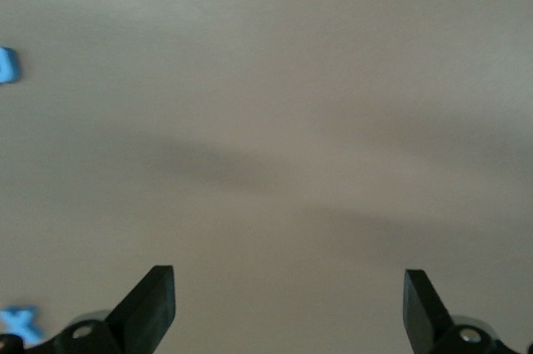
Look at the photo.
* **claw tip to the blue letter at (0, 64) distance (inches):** 10.6
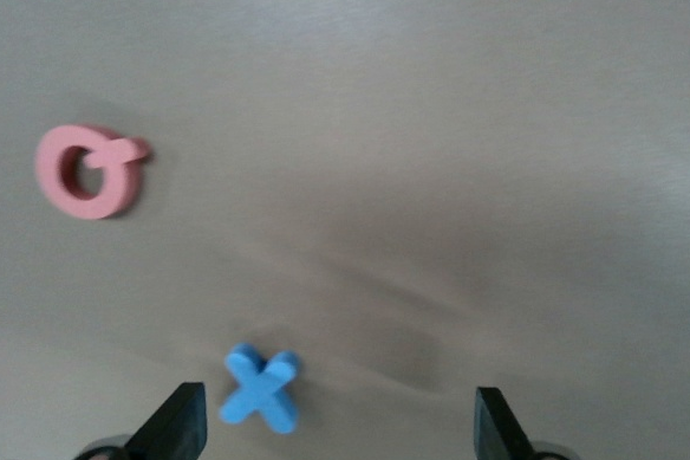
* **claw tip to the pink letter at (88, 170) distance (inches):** 4.9
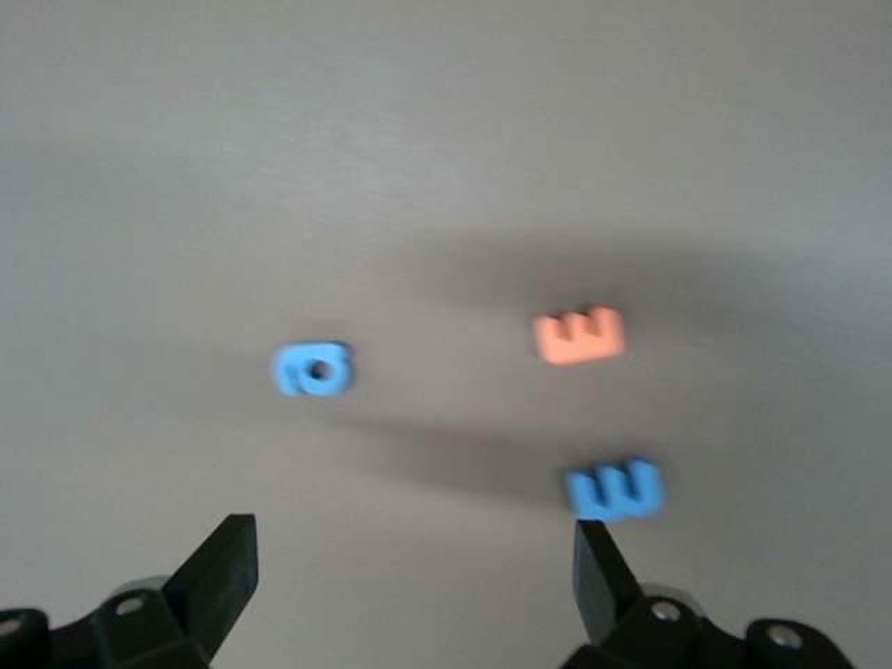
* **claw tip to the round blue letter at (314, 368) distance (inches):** 4.5
